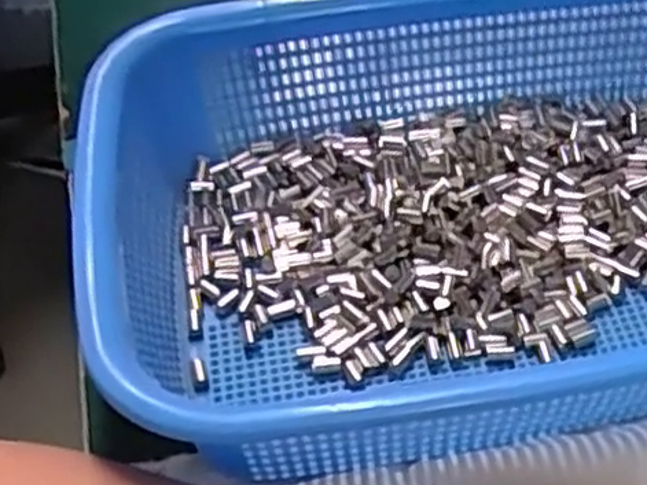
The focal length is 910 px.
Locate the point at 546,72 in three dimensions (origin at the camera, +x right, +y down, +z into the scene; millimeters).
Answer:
(105, -81, 426)

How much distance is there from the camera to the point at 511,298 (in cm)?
36.3

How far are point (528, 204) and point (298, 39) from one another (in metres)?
0.12

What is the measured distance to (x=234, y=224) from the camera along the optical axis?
403mm

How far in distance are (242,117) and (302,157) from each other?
0.102 ft

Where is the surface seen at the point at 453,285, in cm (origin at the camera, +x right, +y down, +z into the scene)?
(5.3, 1.7, 36.6)

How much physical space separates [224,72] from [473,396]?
201 millimetres

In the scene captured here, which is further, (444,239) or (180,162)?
(180,162)

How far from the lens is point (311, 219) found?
0.39 metres

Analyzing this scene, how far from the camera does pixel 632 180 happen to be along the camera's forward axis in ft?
1.30

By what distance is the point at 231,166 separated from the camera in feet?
1.38

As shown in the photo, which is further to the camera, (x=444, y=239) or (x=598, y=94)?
(x=598, y=94)

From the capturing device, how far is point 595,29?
41.1 cm

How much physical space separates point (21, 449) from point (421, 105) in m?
0.23

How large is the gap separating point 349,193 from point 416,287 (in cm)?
5.6

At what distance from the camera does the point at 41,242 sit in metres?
1.44

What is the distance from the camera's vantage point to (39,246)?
4.741 ft

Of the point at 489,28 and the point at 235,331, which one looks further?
the point at 489,28

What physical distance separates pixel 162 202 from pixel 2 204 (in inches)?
42.93

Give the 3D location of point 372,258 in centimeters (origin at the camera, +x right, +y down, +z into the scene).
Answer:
(2.1, 0.7, 37.6)

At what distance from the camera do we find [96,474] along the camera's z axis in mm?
282
